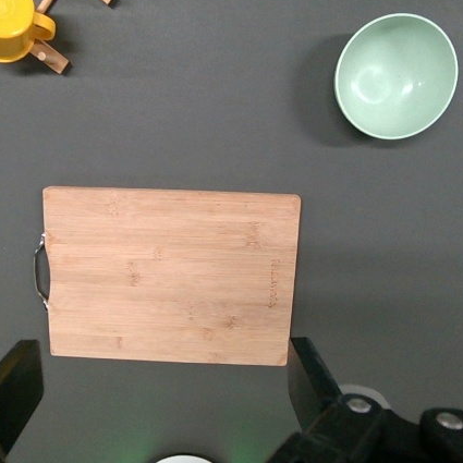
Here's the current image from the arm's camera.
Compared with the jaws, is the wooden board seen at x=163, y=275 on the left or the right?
left
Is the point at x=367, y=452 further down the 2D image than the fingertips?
yes
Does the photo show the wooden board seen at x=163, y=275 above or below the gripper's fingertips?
above
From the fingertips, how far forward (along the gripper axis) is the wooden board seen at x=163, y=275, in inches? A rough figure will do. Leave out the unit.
16
